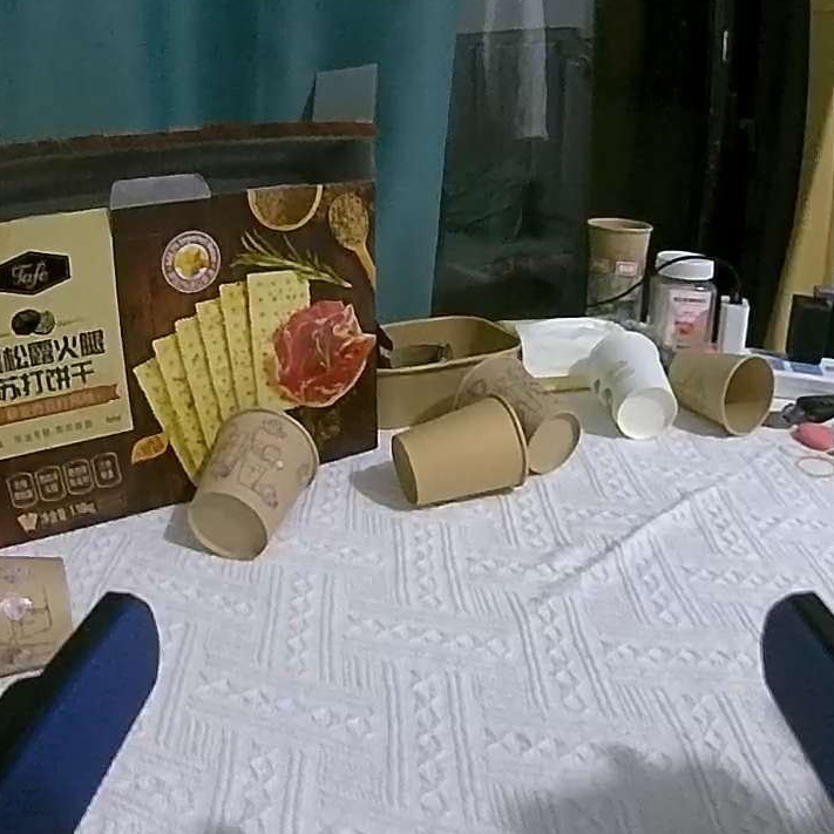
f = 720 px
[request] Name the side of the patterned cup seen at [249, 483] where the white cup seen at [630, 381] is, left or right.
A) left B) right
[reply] B) right
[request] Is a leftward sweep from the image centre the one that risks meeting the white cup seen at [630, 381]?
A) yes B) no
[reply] B) no
